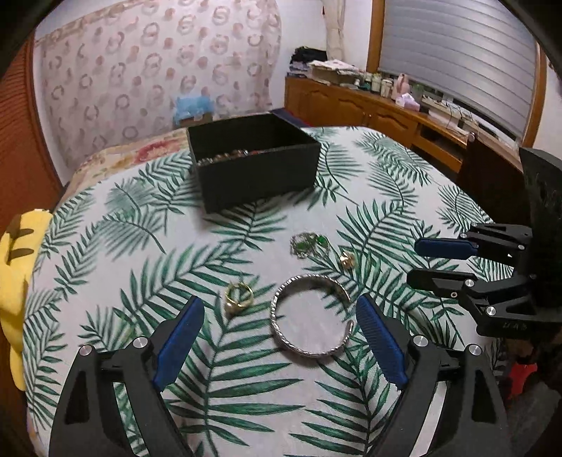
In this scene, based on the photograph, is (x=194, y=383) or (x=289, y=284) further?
(x=289, y=284)

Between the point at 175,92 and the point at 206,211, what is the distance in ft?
6.60

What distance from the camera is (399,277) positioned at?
0.17 meters

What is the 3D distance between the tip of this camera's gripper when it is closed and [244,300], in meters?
0.03

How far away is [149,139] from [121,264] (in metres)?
1.30

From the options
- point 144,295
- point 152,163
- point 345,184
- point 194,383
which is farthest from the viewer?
point 152,163

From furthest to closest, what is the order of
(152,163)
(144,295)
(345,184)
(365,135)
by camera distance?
(365,135), (152,163), (345,184), (144,295)

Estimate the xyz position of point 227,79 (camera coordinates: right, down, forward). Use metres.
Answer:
(-0.503, -1.510, 1.590)

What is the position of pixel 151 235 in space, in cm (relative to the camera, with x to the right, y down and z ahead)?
(-12.9, -0.4, 18.8)

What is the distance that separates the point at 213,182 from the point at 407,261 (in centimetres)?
19.6

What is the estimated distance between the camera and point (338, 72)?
49.99 inches

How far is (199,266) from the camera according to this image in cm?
16.8

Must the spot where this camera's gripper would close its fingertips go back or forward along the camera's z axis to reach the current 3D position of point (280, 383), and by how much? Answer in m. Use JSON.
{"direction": "back", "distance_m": 0.018}

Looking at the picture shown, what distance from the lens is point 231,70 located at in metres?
1.54

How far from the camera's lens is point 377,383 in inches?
4.33

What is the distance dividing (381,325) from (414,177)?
0.31 metres

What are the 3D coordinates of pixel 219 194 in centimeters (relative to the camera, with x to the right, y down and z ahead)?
(-5.8, -4.3, 19.7)

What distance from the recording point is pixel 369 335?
9.4 cm

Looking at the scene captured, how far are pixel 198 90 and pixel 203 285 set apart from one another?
2114 millimetres

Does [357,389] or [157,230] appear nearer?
[357,389]

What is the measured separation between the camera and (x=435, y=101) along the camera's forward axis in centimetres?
105.1

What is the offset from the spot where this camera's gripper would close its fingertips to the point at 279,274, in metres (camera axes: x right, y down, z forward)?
(-0.001, -0.008, 0.037)

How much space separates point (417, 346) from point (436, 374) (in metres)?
0.02

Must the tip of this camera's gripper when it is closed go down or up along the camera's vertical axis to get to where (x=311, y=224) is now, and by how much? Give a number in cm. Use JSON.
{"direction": "up", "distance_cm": 4.9}

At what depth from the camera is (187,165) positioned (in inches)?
10.85

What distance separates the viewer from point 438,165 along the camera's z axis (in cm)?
105.5

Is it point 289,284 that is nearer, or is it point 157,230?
point 289,284
